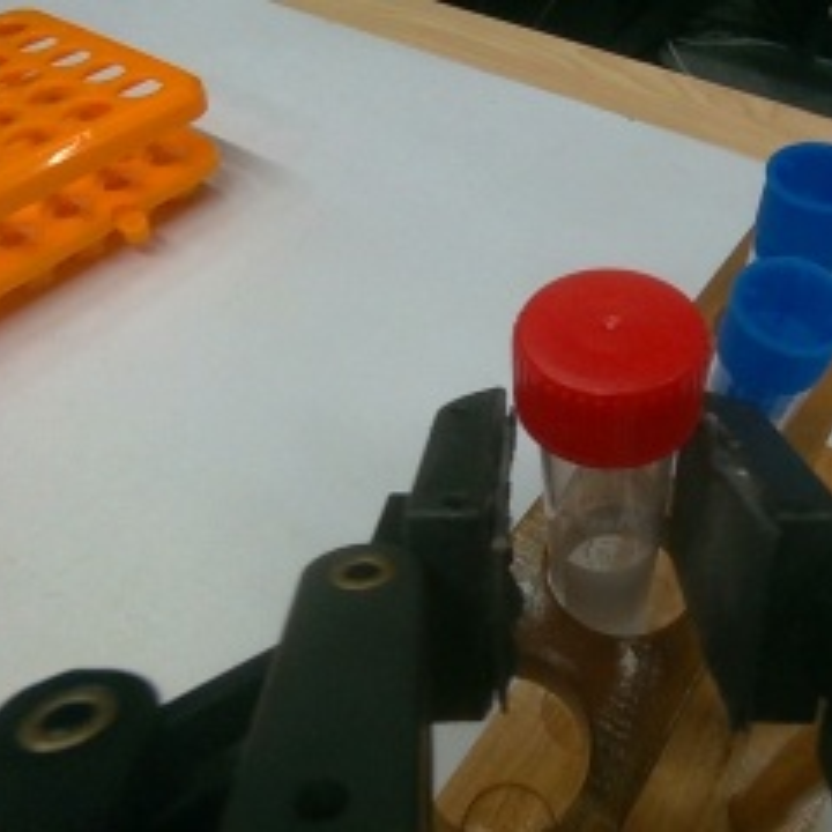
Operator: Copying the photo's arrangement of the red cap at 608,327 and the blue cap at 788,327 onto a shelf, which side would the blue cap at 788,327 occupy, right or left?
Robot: Right.
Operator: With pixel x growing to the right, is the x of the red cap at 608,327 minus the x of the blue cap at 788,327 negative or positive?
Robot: Negative.
